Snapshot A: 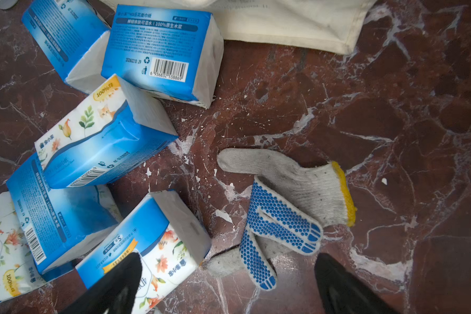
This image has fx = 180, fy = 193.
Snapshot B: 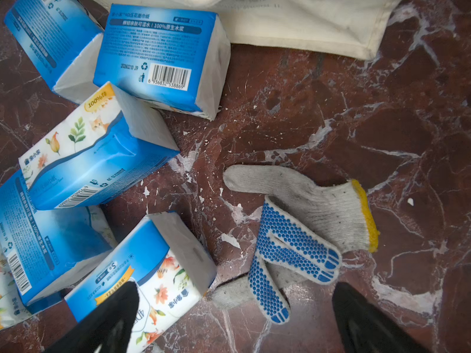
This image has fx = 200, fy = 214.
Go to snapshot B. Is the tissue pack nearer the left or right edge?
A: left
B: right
A
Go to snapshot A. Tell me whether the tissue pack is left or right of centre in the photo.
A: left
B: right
A
